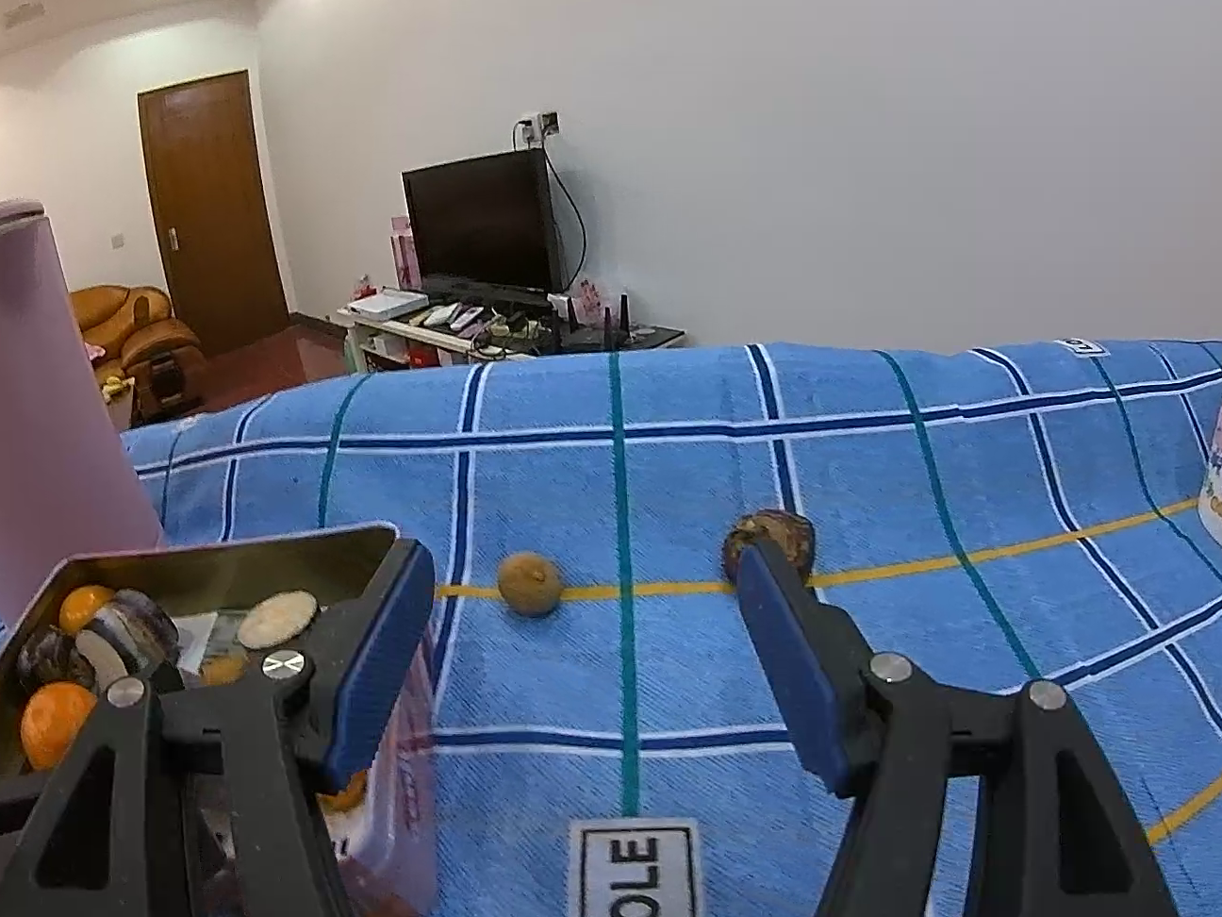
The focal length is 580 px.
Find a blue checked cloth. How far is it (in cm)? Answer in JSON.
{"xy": [998, 505], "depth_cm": 24.2}
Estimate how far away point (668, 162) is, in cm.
145.1
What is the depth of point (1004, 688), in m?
0.154
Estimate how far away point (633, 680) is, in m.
0.198
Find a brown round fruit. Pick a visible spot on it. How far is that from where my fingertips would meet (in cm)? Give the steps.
Where the fingertips would meet: pixel (589, 559), depth ≈ 12.9 cm
Brown round fruit: pixel (526, 576), depth ≈ 23.3 cm
Forward = object depth - fingertip depth = 23.3 - 12.9 = 10.4 cm
Right of the fingertips ≈ -2.5 cm
Down from the fingertips ≈ 3.7 cm
Straight-line distance = √(forward² + right² + down²) = √(10.4² + (-2.5)² + 3.7²) = 11.3 cm
